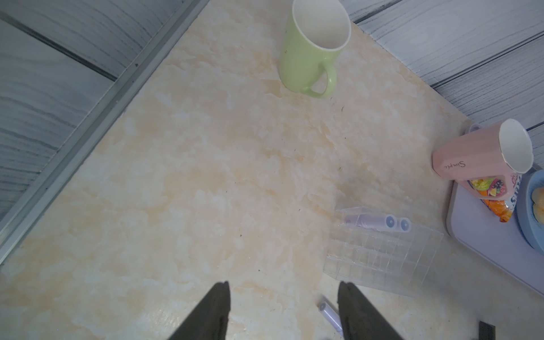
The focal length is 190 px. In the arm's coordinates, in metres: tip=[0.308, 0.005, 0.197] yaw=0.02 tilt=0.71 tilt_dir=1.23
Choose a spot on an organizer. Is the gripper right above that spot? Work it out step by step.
Organizer: pixel (380, 260)
Spot straight below the gripper: (240, 243)
Gap right in the picture ≈ 0.233 m
Gap up in the picture ≈ -0.033 m
Picture right, in the arm's axes = (cos(yaw), sin(yaw)) = (cos(0.02), sin(0.02)) = (1.000, 0.020)
Picture up, in the arm's axes = (-sin(yaw), cos(yaw)) = (-0.020, 1.000)
Move = gap right × picture right + gap up × picture up = 0.233 × (1.000, 0.020) + (-0.033) × (-0.020, 1.000) = (0.234, -0.028) m
Target = tip + move = (0.308, 0.005) + (0.234, -0.028) = (0.542, -0.023) m
Length of the move = √(0.234² + (-0.028)²) = 0.236 m
Lined up (within 0.02 m)? 0.236 ≥ 0.02, so no
